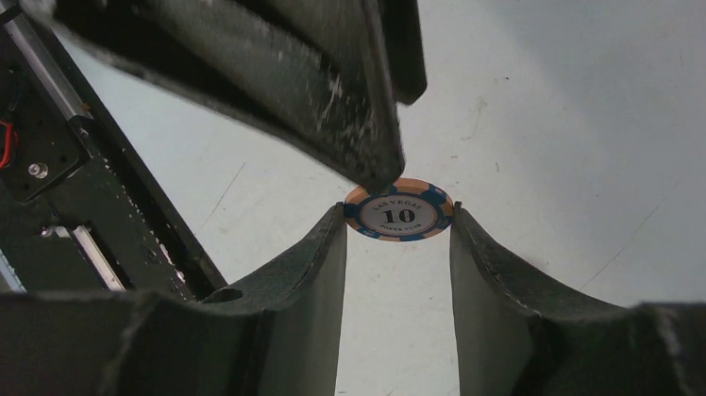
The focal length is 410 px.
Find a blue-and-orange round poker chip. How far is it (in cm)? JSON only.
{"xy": [404, 214], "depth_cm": 14.5}
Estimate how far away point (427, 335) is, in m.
0.335
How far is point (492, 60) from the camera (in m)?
0.352
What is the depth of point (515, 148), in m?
0.345
